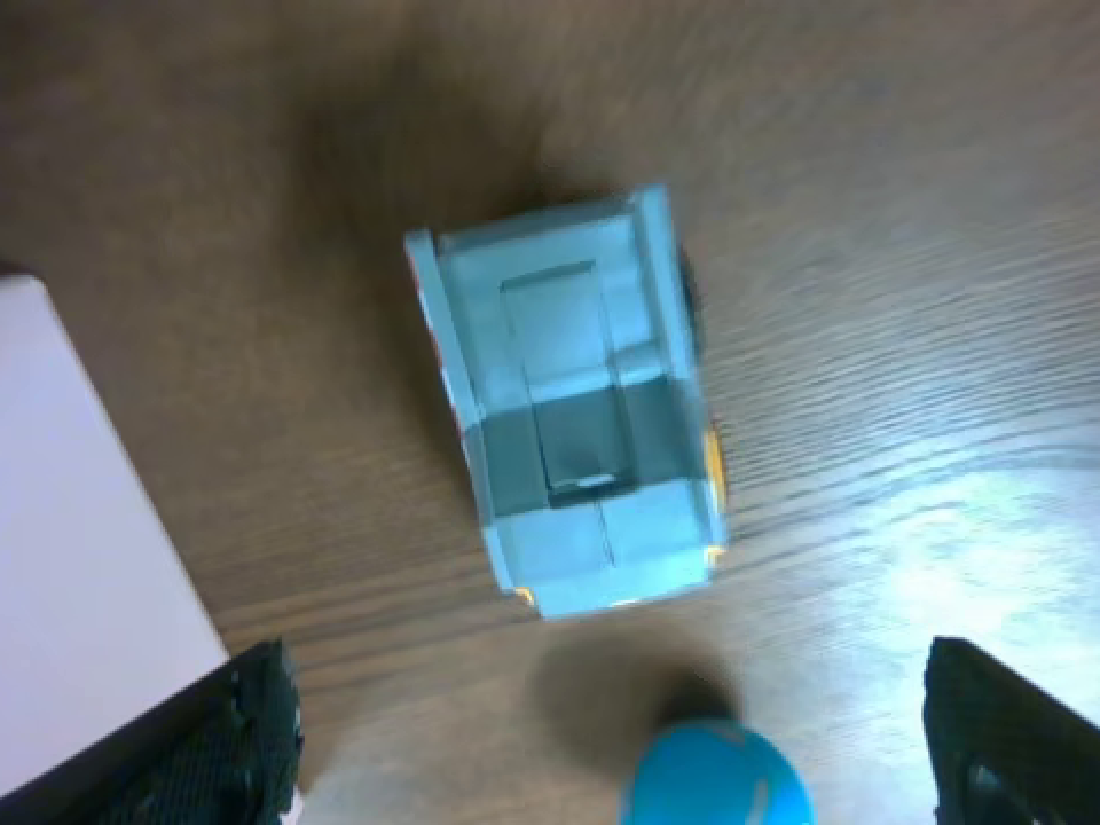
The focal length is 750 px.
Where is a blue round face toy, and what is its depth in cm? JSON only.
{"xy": [713, 778], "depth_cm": 20.9}
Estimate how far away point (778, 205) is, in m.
0.196
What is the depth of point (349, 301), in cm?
19.7
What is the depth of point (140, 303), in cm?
19.3
